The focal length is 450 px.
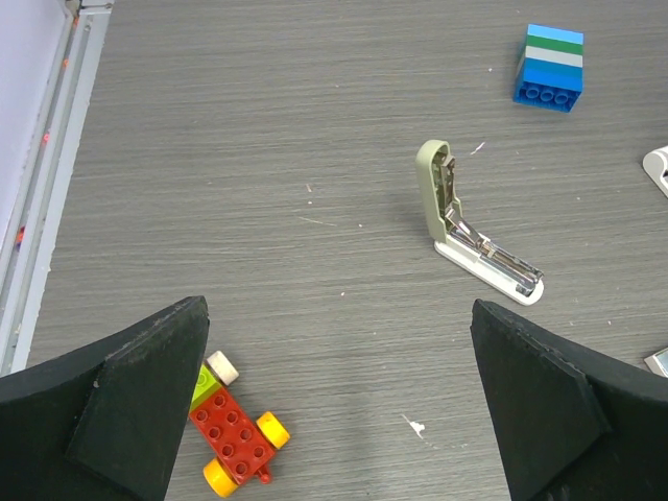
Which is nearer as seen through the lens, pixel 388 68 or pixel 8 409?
pixel 8 409

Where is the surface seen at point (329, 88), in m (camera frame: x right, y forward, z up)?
(-0.005, 0.516, 0.186)

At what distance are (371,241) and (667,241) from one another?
289 mm

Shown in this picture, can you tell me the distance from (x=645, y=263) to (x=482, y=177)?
0.17 meters

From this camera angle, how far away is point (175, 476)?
1.128ft

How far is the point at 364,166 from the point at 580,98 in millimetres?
269

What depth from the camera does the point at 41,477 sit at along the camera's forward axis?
0.229 ft

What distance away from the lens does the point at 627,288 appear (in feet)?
1.32

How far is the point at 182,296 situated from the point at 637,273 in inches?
16.52

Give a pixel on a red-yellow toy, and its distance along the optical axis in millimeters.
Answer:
(234, 439), 328 millimeters

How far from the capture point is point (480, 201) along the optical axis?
44.7 centimetres

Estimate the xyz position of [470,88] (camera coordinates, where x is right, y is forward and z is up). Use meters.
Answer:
(0.158, 0.514, 0.187)

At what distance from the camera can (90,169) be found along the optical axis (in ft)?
1.54

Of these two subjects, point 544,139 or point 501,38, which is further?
point 501,38

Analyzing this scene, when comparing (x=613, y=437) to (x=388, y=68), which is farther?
(x=388, y=68)

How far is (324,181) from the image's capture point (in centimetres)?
46.0

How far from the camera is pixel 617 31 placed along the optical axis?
55.7 centimetres

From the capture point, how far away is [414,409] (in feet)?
1.18
